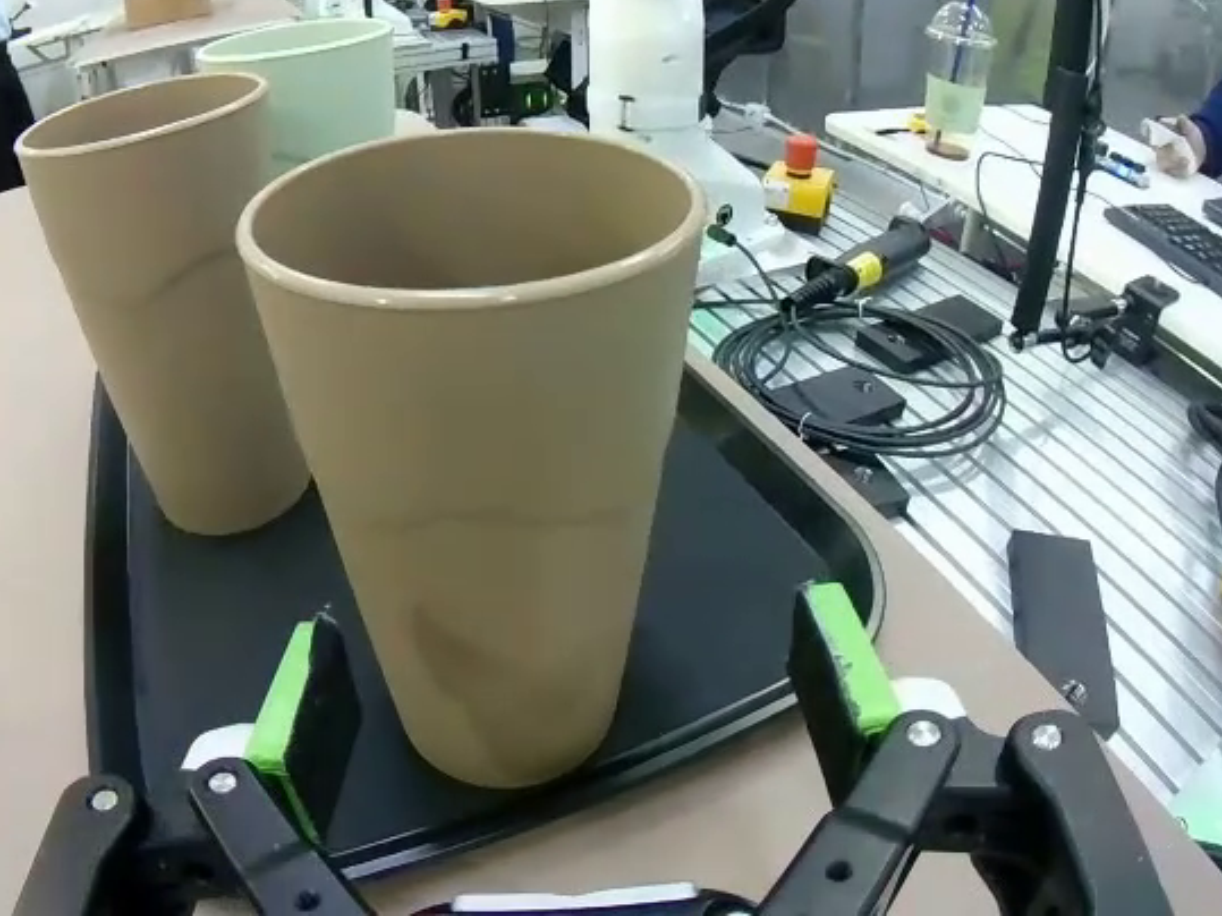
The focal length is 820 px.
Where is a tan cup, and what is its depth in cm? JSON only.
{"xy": [474, 293], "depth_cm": 11.5}
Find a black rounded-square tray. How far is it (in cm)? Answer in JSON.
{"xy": [191, 615], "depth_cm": 26.7}
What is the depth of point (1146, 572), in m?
0.425
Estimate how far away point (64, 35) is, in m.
2.600
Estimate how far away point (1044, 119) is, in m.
1.095
